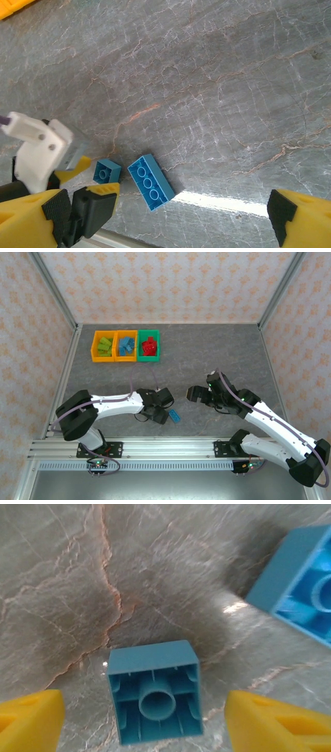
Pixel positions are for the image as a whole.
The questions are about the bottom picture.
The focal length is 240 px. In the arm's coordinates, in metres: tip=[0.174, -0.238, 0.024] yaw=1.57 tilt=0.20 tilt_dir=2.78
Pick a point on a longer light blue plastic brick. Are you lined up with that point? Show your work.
Longer light blue plastic brick: pixel (308, 596)
Going straight down, the gripper lands at: (143, 701)
Gap right in the picture: about 0.055 m
Gap up in the picture: about 0.041 m
Picture right, in the arm's axes = (cos(yaw), sin(yaw)) = (cos(1.57), sin(1.57)) = (0.001, 1.000)
Picture up, in the arm's axes = (-sin(yaw), cos(yaw)) = (-1.000, 0.001)
Move = gap right * picture right + gap up * picture up = 0.055 * (0.001, 1.000) + 0.041 * (-1.000, 0.001) = (-0.041, 0.055) m
Goal = tip + move = (0.174, -0.238) + (-0.041, 0.055) = (0.133, -0.183) m
Distance to move = sqrt((-0.041)^2 + 0.055^2) = 0.069 m
Lined up (within 0.02 m)? 0.069 >= 0.02, so no
